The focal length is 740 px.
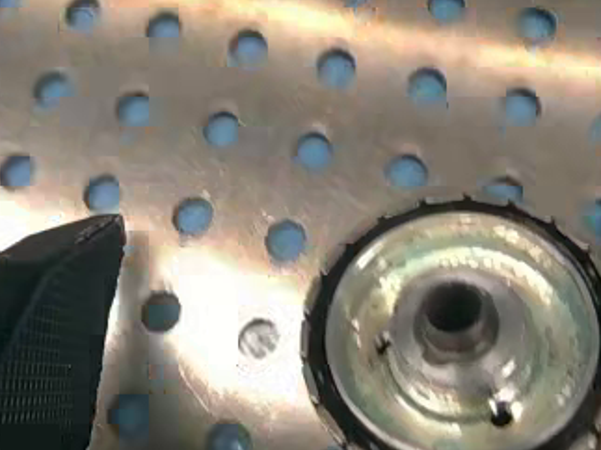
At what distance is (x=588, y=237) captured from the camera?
0.115 meters

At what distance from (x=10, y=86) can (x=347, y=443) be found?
8.6cm

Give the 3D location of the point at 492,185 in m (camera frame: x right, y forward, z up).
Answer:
(0.031, 0.118, 0.007)

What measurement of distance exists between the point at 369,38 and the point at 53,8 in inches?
2.31

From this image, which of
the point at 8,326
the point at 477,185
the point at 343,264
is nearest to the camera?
the point at 8,326

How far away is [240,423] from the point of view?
0.363 feet

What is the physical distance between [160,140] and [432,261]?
5.3 cm

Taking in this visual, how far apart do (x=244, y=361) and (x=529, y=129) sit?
0.193ft

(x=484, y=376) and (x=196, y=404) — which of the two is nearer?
(x=484, y=376)

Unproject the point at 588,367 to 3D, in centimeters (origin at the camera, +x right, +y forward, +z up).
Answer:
(3.3, 8.8, -1.6)

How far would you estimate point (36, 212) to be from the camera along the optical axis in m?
0.122

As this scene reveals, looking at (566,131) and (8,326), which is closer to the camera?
(8,326)

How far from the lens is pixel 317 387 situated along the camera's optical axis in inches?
3.58

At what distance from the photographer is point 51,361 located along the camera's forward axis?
77 mm

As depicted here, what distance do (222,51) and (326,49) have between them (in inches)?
0.72

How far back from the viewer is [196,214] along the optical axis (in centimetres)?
12.0

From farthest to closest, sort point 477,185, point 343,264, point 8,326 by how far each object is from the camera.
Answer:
point 477,185
point 343,264
point 8,326

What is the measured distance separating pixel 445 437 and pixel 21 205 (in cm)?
7.7

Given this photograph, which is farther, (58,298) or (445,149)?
(445,149)

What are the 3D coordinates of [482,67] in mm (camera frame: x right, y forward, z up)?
(31, 125, 27)

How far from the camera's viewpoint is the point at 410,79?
12.5 cm

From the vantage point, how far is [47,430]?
0.249 feet

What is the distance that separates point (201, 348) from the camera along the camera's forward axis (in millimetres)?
114
